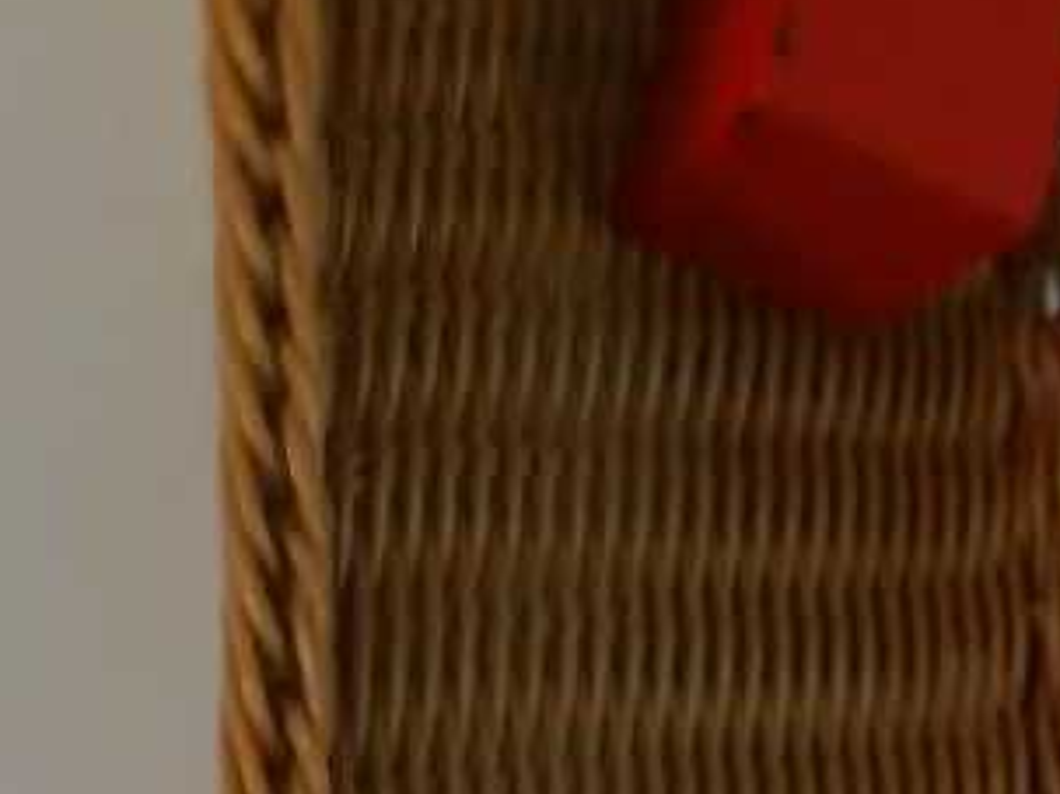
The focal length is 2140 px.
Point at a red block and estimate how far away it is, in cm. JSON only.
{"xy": [851, 113], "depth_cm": 30.2}
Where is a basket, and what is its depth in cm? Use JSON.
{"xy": [792, 743], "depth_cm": 34.9}
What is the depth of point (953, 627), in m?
0.363
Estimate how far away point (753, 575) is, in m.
0.349
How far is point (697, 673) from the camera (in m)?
0.343
